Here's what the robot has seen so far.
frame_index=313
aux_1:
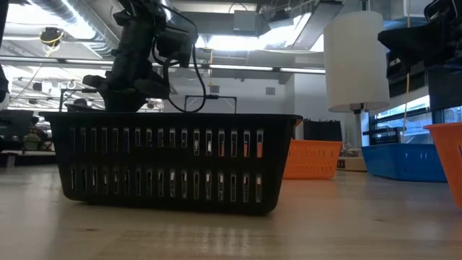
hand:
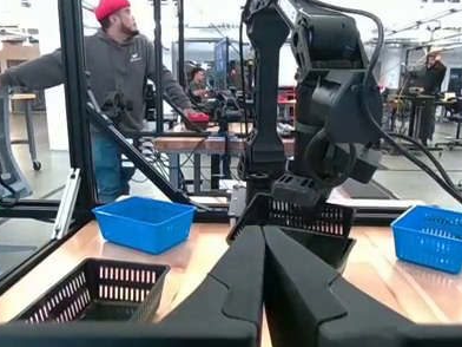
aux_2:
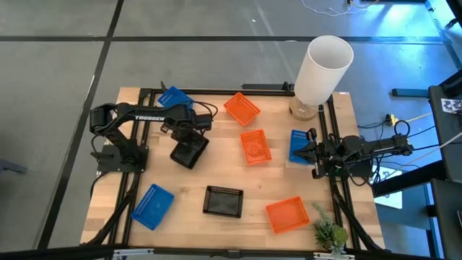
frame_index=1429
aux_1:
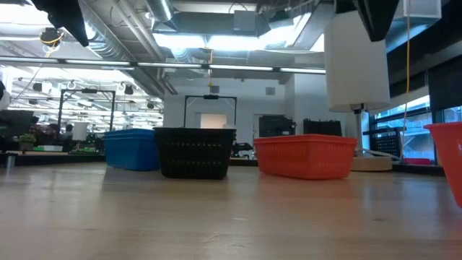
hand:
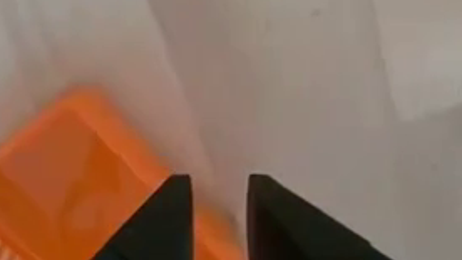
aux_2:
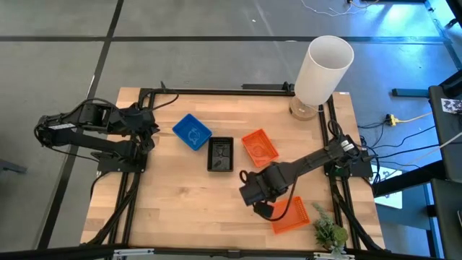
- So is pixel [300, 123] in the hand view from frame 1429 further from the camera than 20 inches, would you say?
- nope
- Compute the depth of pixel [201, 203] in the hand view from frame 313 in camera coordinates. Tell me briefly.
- Looks like 33.6 inches.
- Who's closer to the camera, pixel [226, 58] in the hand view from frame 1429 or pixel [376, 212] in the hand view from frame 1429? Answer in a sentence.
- Pixel [226, 58] in the hand view from frame 1429 is nearer.
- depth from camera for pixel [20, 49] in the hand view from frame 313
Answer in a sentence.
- The camera is 186.3 inches from pixel [20, 49] in the hand view from frame 313.
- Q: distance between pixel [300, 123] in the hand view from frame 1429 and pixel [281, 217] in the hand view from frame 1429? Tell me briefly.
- Somewhere around 7.4 inches.
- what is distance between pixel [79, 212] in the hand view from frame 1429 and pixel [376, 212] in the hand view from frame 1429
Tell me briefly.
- Looks like 6.1 inches.
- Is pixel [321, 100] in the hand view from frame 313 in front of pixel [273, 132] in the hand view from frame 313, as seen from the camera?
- yep
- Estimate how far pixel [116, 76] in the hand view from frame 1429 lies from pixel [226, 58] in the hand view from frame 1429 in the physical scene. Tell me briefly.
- roughly 2.0 inches
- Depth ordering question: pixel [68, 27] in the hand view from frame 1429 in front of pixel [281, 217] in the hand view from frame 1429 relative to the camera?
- nope
